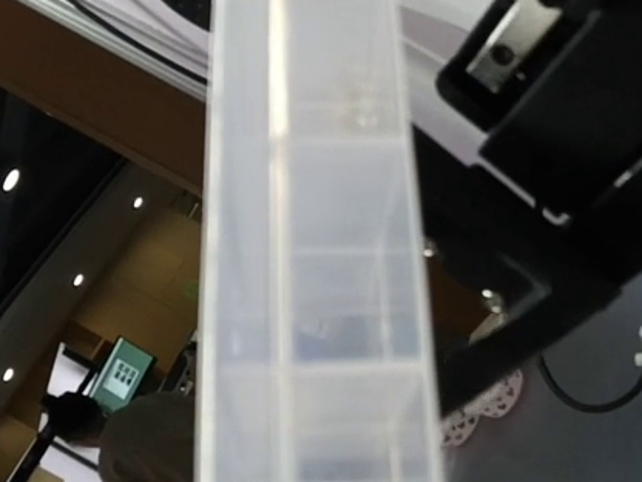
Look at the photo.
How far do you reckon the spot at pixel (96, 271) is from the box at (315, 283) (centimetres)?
608.7 cm
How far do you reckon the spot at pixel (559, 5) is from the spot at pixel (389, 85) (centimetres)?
6.4 cm
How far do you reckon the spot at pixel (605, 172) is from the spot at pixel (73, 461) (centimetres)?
351.2 cm
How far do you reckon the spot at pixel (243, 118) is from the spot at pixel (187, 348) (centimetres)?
354.8 cm
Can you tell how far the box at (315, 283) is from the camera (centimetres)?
8.7 cm
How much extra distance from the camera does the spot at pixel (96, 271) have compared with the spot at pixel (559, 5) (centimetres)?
577.9 cm
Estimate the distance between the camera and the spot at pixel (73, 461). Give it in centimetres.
333.4 cm
